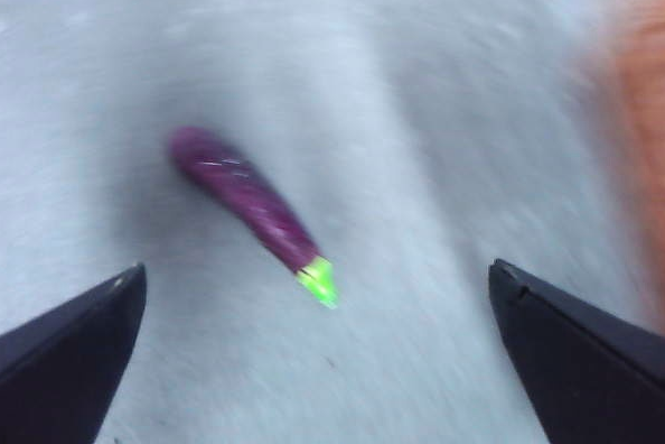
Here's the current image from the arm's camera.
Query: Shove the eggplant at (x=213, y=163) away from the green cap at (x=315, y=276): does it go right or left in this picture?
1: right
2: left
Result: 2
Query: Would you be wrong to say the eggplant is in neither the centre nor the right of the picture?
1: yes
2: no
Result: 2
